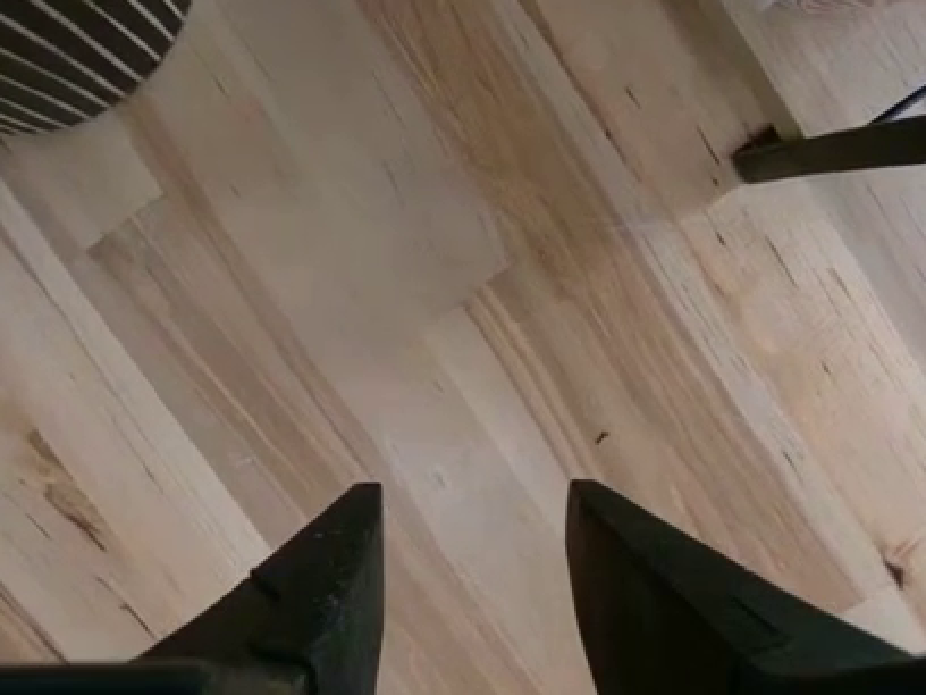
the dark striped pot at (7,55) vertical alignment error from the gripper's centerline, hand camera = Up: 0.069 metres
the dark striped pot at (7,55) left/right of gripper = Left
the dark striped pot at (7,55) depth estimate = 0.182 metres
